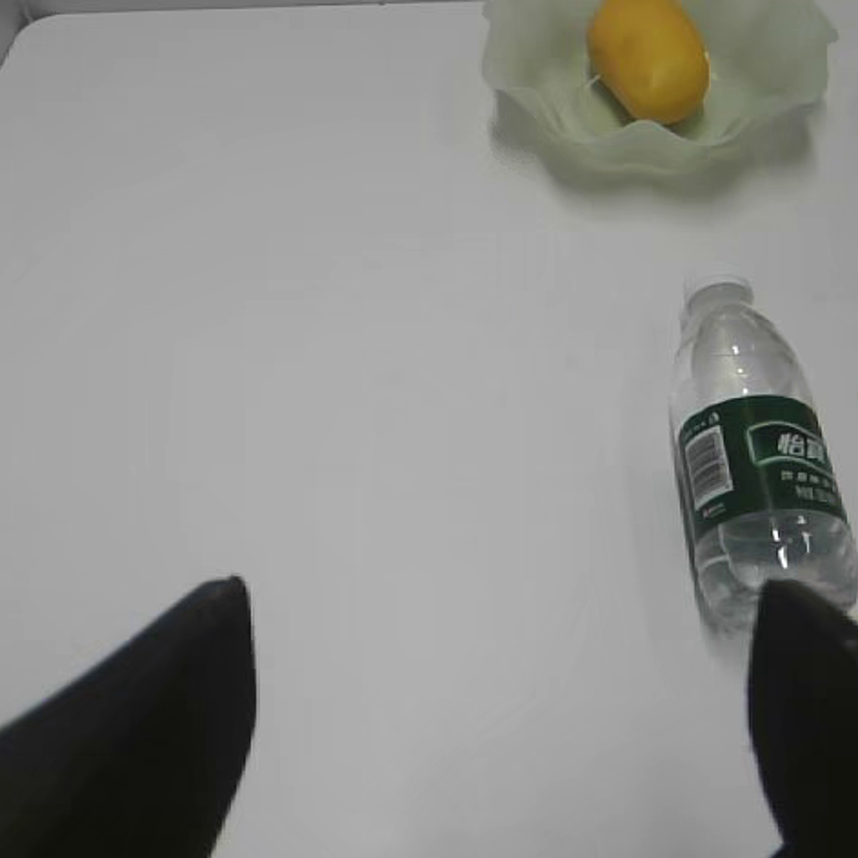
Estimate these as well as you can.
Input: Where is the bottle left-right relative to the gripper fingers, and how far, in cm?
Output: Just about 10.3 centimetres right.
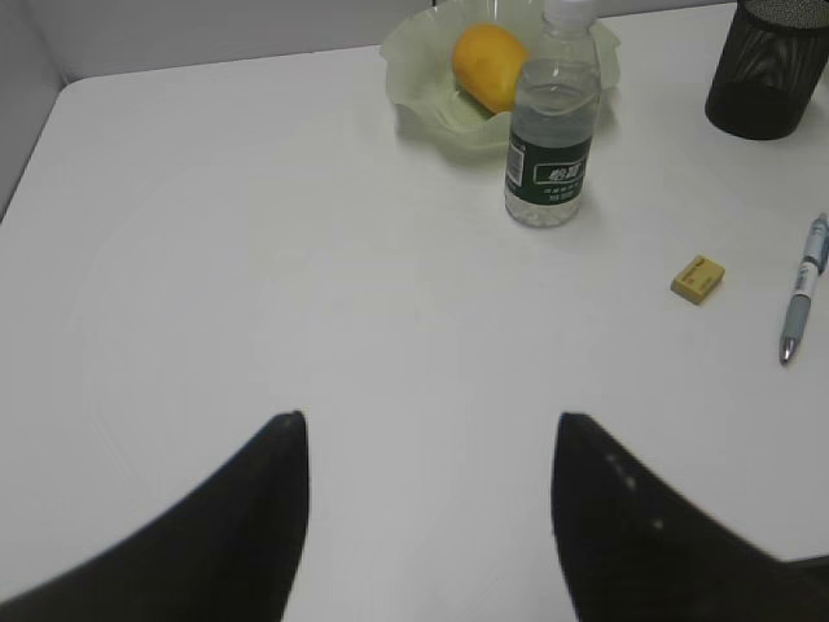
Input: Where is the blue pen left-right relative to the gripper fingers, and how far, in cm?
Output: Just about 28.1 centimetres right.
